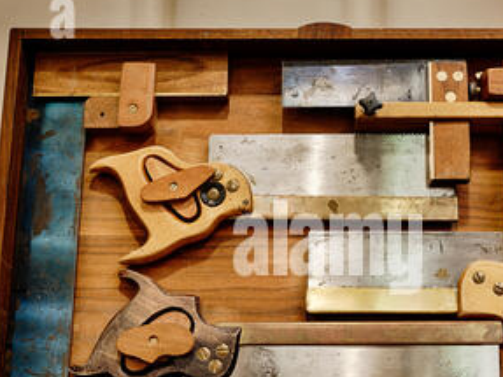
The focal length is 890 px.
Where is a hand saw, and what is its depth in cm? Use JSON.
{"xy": [307, 369], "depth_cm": 95.7}
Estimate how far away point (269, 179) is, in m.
1.01
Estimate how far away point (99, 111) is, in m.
1.02
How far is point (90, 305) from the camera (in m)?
1.00
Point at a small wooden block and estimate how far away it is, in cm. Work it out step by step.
Position in the image: (449, 130)
Edges: (447, 62), (449, 181)
Span in the image = √((449 − 447)² + (181 − 62)²) = 119 px
Real span ≈ 13.3 cm
Distance from the camera = focal length × real span ÷ span in the image = 890 × 13.3 ÷ 119 = 99.5 cm
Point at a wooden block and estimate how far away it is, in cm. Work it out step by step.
Position in the image: (111, 72)
Edges: (34, 76), (228, 72)
Span in the image = √((228 − 34)² + (76 − 72)²) = 194 px
Real span ≈ 22.5 cm
Distance from the camera = focal length × real span ÷ span in the image = 890 × 22.5 ÷ 194 = 103.2 cm
